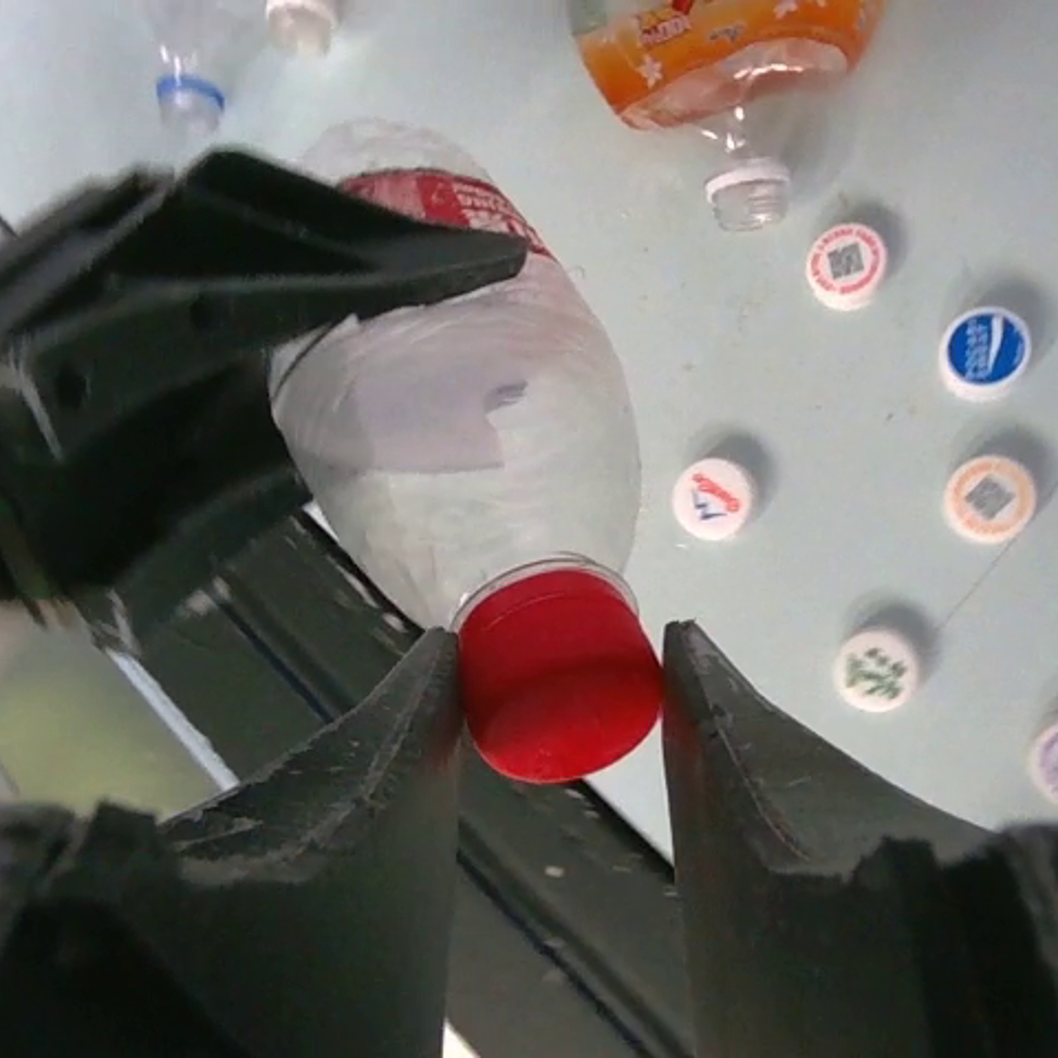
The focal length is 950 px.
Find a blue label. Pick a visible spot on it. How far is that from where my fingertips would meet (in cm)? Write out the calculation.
Where the fingertips would meet: at (563, 644), depth: about 14.9 cm
Blue label: at (984, 340), depth: about 32.0 cm
Ahead = object depth - fingertip depth = 32.0 - 14.9 = 17.1 cm
Right of the fingertips: about 14.1 cm
Down from the fingertips: about -8.2 cm
Total distance = sqrt(ahead^2 + right^2 + down^2) = sqrt(17.1^2 + 14.1^2 + (-8.2)^2) = 23.6 cm
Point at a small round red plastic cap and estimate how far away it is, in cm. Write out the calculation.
Location: (556, 660)
Edge pixels: (510, 583), (599, 770)
Size in pixels = sqrt((599 - 510)^2 + (770 - 583)^2) = 207 px
Actual size: about 3.1 cm
Distance = focal length * actual size / size in pixels = 950 * 3.1 / 207 = 14.2 cm
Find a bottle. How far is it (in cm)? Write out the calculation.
Location: (452, 406)
Edge pixels: (339, 536), (611, 352)
Size in pixels = sqrt((611 - 339)^2 + (536 - 352)^2) = 328 px
Actual size: about 6.9 cm
Distance = focal length * actual size / size in pixels = 950 * 6.9 / 328 = 20.0 cm
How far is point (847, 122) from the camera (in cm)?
35.5
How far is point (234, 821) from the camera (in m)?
0.076
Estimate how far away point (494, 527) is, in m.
0.168
